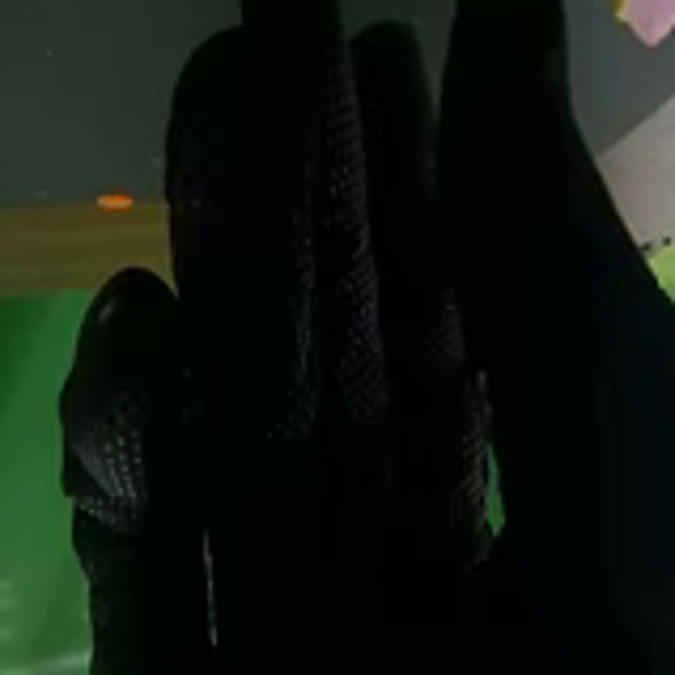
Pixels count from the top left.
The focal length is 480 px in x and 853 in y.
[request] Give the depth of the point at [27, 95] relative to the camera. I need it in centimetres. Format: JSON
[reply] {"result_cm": 18.3}
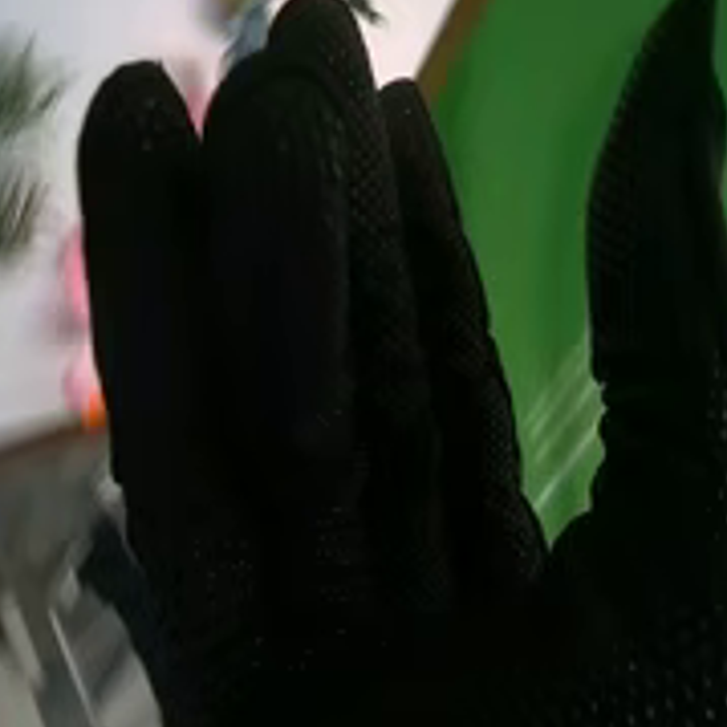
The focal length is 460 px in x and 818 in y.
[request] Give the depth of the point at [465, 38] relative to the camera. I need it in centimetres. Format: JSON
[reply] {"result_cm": 45.1}
